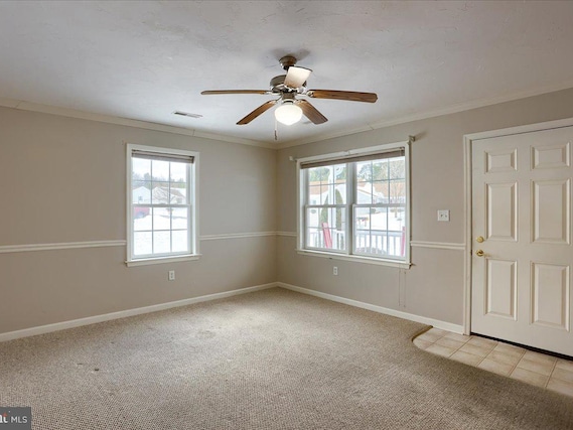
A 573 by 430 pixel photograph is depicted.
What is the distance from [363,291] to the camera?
14.8ft

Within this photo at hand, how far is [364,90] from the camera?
3109 millimetres

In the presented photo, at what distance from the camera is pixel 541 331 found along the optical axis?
310 cm

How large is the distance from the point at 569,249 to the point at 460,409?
1781 millimetres

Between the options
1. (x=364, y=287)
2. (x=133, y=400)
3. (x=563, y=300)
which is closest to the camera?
(x=133, y=400)

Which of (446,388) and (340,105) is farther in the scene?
(340,105)

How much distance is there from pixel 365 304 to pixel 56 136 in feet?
13.5

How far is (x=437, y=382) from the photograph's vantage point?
2.58 meters

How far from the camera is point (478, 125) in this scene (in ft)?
11.3

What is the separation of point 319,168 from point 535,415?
3714 mm

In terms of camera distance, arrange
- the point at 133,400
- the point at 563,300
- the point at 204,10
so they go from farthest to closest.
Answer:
the point at 563,300 → the point at 133,400 → the point at 204,10

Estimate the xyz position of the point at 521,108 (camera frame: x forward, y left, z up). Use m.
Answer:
(3.19, -2.19, 1.00)

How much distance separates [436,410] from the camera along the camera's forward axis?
87.5 inches

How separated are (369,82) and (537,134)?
5.36ft

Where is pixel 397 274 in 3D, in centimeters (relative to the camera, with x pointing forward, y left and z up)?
(414, -135, -72)

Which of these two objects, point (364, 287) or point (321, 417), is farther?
point (364, 287)

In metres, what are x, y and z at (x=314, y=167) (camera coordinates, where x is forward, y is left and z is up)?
(5.11, -0.42, 0.71)

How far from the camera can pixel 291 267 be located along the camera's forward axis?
5477mm

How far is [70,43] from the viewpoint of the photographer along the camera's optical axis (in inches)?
87.8

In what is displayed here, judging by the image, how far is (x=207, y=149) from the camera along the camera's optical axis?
16.0ft

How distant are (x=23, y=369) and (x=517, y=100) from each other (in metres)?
4.91

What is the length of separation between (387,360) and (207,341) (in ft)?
5.55

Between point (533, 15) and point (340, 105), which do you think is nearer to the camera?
point (533, 15)
